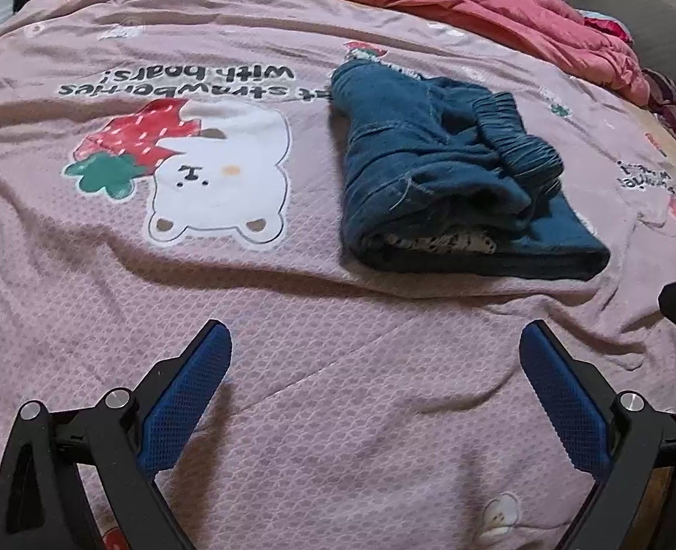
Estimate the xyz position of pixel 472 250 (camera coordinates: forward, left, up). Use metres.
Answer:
(0.180, -0.071, 0.012)

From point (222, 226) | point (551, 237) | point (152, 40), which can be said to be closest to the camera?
point (222, 226)

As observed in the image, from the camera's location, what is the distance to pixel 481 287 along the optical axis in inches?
6.84

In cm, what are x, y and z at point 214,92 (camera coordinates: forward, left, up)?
(25.4, 10.6, 14.6)

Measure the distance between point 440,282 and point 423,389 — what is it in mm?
57

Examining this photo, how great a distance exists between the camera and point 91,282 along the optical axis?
0.137 meters

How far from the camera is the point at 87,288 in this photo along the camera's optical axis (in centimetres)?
13.5

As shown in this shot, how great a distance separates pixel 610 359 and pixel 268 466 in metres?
0.192

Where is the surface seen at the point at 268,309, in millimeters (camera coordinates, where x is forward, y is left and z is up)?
(152, 30, -15)

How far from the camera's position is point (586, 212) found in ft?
0.846

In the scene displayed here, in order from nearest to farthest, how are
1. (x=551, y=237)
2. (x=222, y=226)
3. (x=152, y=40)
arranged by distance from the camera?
(x=222, y=226) < (x=551, y=237) < (x=152, y=40)

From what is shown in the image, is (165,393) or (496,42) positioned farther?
(496,42)

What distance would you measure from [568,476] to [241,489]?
0.148m

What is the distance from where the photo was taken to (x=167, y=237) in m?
0.158

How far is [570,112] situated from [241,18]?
48.7 centimetres

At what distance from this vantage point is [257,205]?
0.181 m

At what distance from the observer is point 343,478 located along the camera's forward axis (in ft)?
0.396

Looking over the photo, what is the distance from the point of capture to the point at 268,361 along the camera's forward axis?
0.456ft

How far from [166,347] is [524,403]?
162 mm

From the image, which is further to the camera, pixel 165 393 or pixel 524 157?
pixel 524 157

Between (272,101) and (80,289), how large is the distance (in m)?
0.205

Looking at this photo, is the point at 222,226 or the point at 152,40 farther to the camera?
the point at 152,40

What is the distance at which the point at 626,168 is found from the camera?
34.7 centimetres
